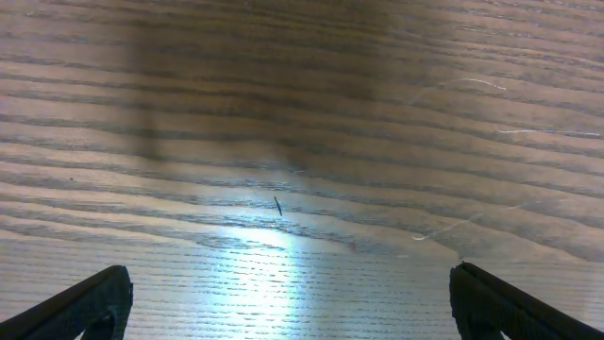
[request] does the surface at (407, 112) exceed 300 mm in distance from the camera
Options: No | Yes
[reply] No
[request] Tell me the distance between the camera and the surface at (585, 94).
Options: 393 mm | 160 mm | 251 mm
[reply] 160 mm
[request] Tell me how far into the scene the surface at (76, 48) sits, measured from the camera.
Options: 70 mm | 257 mm | 134 mm
[reply] 134 mm
[request] Any idea how far the surface at (374, 195) is from the surface at (169, 84)?
Options: 67 mm | 113 mm
[reply] 113 mm
[request] Taking depth into account, what's the distance between the surface at (205, 45) and the surface at (76, 48)?
Options: 31 mm | 56 mm | 9 mm | 17 mm
[reply] 56 mm
